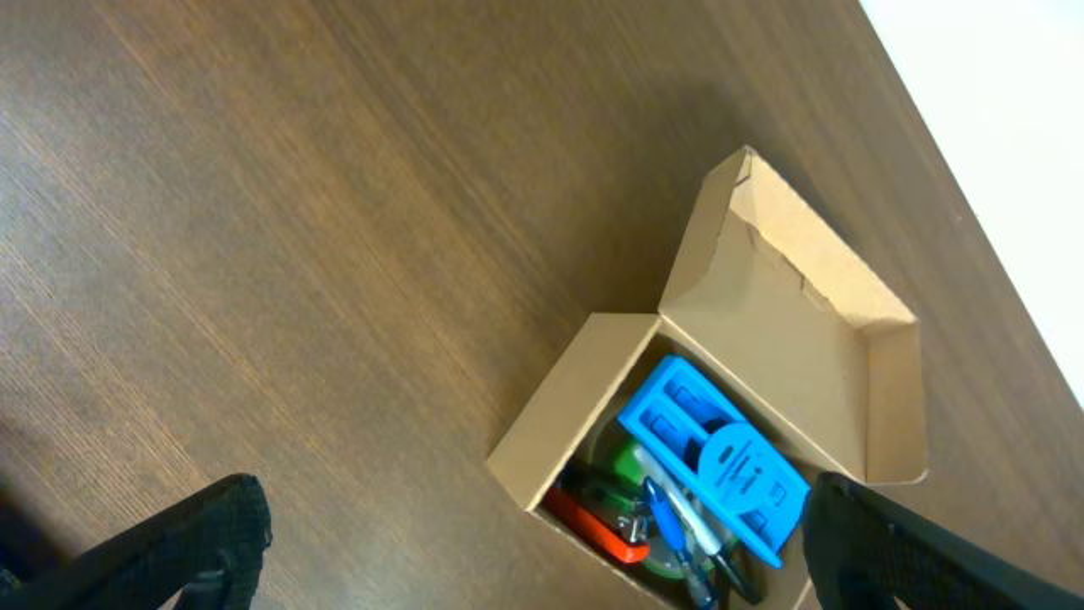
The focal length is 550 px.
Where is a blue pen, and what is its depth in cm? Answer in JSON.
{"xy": [698, 576], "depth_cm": 34.4}
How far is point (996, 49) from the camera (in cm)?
44.8
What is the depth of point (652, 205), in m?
0.43
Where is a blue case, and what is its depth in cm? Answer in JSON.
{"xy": [683, 421], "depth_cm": 32.2}
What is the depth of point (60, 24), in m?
0.32
